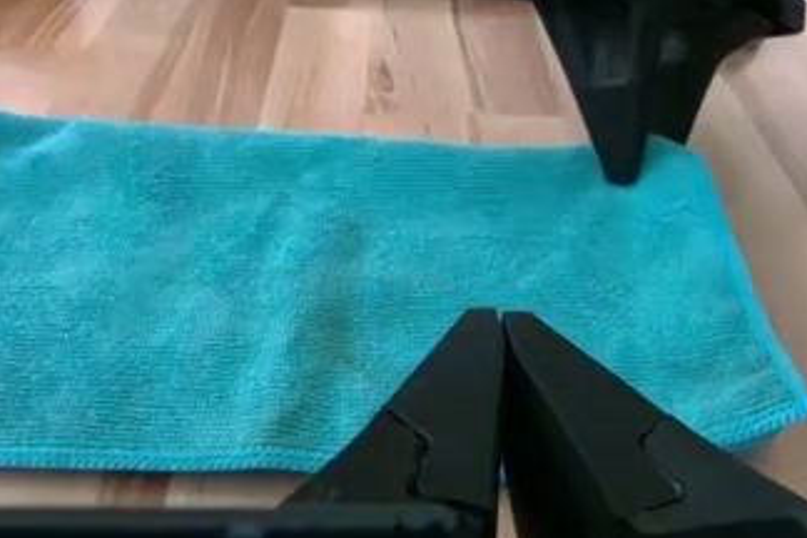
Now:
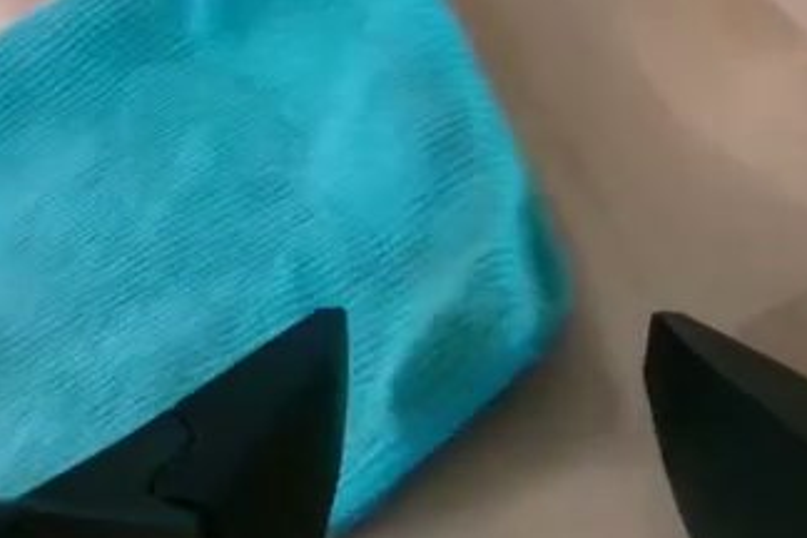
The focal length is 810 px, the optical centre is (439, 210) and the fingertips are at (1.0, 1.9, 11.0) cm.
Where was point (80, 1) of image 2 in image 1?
[520, 154]
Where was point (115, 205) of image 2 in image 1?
[498, 264]
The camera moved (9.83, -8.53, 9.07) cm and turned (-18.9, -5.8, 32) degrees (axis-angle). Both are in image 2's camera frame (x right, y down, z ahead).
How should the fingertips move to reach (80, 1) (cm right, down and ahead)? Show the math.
Same point in image 1: (520, 154)
Lens distortion: small
Corrected for the turn = (520, 154) rotated by (18.9, 5.8, -32) degrees = (486, -183)
Disparity in x = 486 - 80 = 406 px
Pixels from centre = 486 - 439 = 47 px
Depth = (focal length * move right - pixels from centre * move ahead) / disparity = (810 * 9.83 - 47 * 9.07) / 406 = (7962.3 - 426.29) / 406 = 7536.01 / 406 = 18.6 cm
Right of the camera = (x - centre x) * depth / focal length = (80 - 439) * 18.6 / 810 = -8.2 cm
Down from the camera = (y - centre y) * depth / focal length = (1 - 210) * 18.6 / 810 = -4.8 cm
From the fingertips = (right, down, depth) - fingertips = (-8.2, -4.8, 18.6) - (1.0, 1.9, 11.0) = (-9.2, -6.7, 7.6) cm
Between the fingers? no
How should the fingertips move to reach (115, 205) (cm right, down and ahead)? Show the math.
Same point in image 1: (498, 264)
Lens distortion: small
Corrected for the turn = (498, 264) rotated by (18.9, 5.8, -32) degrees = (527, -61)
Disparity in x = 527 - 115 = 412 px
Pixels from centre = 527 - 439 = 88 px
Depth = (focal length * move right - pixels from centre * move ahead) / disparity = (810 * 9.83 - 88 * 9.07) / 412 = (7962.3 - 798.16) / 412 = 7164.14 / 412 = 17.4 cm
Right of the camera = (x - centre x) * depth / focal length = (115 - 439) * 17.4 / 810 = -7.0 cm
Down from the camera = (y - centre y) * depth / focal length = (205 - 210) * 17.4 / 810 = -0.1 cm
From the fingertips = (right, down, depth) - fingertips = (-7.0, -0.1, 17.4) - (1.0, 1.9, 11.0) = (-8.0, -2.0, 6.4) cm
Between the fingers? no
